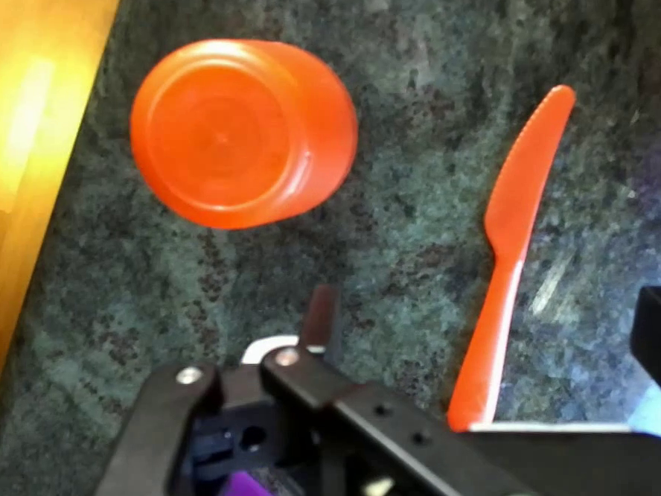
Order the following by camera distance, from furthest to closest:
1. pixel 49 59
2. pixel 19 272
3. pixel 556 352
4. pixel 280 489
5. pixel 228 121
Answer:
1. pixel 19 272
2. pixel 49 59
3. pixel 280 489
4. pixel 556 352
5. pixel 228 121

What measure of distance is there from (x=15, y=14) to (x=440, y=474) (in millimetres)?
1366

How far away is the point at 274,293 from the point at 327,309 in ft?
0.43

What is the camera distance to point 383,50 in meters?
0.24

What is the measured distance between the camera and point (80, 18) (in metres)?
1.16

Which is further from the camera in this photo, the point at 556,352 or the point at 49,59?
the point at 49,59

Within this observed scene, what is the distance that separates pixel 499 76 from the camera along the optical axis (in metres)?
0.24

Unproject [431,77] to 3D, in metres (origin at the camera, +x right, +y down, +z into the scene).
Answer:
(0.045, -0.076, 0.239)

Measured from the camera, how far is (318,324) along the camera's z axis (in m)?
0.13

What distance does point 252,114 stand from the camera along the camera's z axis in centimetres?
16.8

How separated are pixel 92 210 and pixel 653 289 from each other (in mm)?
237

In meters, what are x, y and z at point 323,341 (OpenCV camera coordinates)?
(-0.001, 0.022, 0.127)

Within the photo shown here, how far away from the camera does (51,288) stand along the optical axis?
278 millimetres

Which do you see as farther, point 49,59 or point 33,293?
point 49,59

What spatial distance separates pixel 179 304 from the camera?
0.27 meters

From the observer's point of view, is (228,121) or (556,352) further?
(556,352)

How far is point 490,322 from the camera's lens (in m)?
0.26

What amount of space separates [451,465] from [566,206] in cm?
20.1

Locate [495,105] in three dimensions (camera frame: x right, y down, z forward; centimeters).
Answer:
(7.4, -6.4, 23.9)

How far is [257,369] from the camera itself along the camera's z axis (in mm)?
120

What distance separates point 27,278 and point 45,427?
3.779 ft

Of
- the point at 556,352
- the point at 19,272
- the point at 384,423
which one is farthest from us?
the point at 19,272

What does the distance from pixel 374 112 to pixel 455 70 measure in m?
0.04
